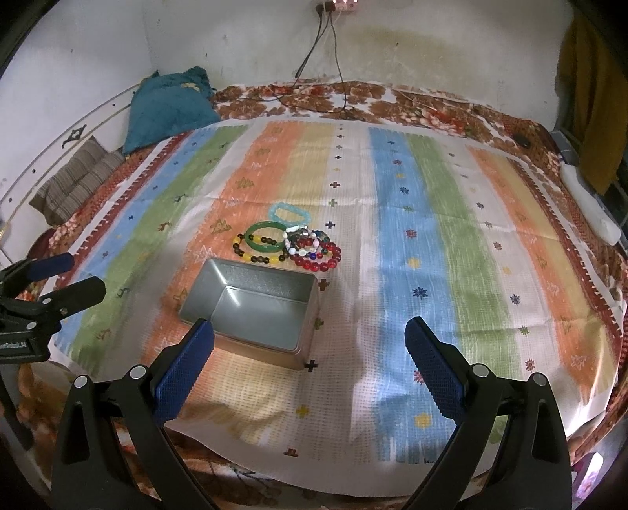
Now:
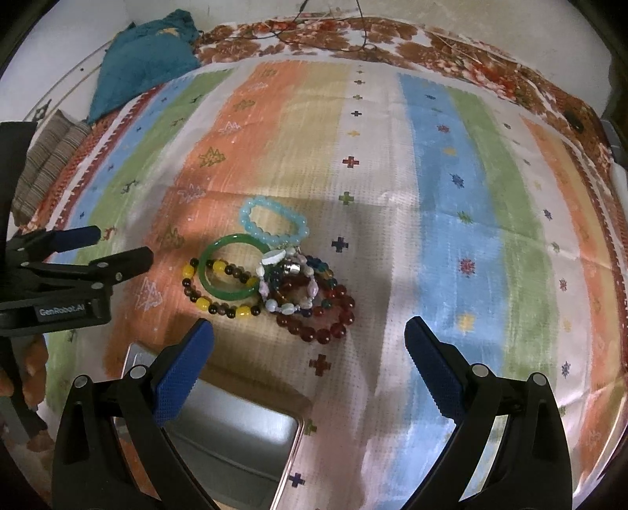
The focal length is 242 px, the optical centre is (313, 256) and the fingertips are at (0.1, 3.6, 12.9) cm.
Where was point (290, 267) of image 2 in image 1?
[302, 233]
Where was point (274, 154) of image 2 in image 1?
[287, 182]
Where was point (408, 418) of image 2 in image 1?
[382, 308]
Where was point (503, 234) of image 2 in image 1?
[437, 216]
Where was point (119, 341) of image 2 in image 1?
[177, 285]
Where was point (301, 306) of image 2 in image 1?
[309, 251]
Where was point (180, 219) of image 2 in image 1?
[227, 215]
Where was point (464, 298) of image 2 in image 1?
[410, 249]
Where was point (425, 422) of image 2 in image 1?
[395, 312]
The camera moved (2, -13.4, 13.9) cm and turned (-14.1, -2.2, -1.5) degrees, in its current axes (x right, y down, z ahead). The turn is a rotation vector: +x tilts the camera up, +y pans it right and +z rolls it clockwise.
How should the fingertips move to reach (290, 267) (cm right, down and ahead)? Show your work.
In image 1: (302, 233)
Lens distortion: small
Without the rotation = (302, 233) rotated by (14.1, 2.2, 1.5) degrees = (312, 170)
Shift in y = 170 − 267 = -97 px
Pixels from centre = 170 − 256 = -86 px
Depth = (focal length × move down − pixels from centre × move ahead) ÷ shift = (242 × (-13.4) − (-86) × 13.9) ÷ (-97) = (-3242.8 − (-1195.4)) ÷ (-97) = -2047.4 ÷ (-97) = 21.1 cm
Right of the camera = (x − centre x) × depth ÷ focal length = (290 − 313) × 21.1 ÷ 242 = -2.0 cm
Down from the camera = (y − centre y) × depth ÷ focal length = (267 − 256) × 21.1 ÷ 242 = 1.0 cm
Offset = (right, down, depth) − fingertips = (-2.0, 1.0, 21.1) − (0.1, 3.6, 12.9) = (-2.1, -2.6, 8.2) cm
Would closing now pinch that exact spot? no
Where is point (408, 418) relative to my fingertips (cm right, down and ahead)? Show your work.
In image 1: (382, 308)
Lens distortion: too large to triangulate
Estimated depth ≈ 15.6 cm
Right of the camera ≈ 7.9 cm
Down from the camera ≈ 13.4 cm
Offset = (right, down, depth) − fingertips = (7.9, 13.4, 15.6) − (0.1, 3.6, 12.9) = (7.8, 9.8, 2.7) cm
Would closing now pinch that exact spot? no
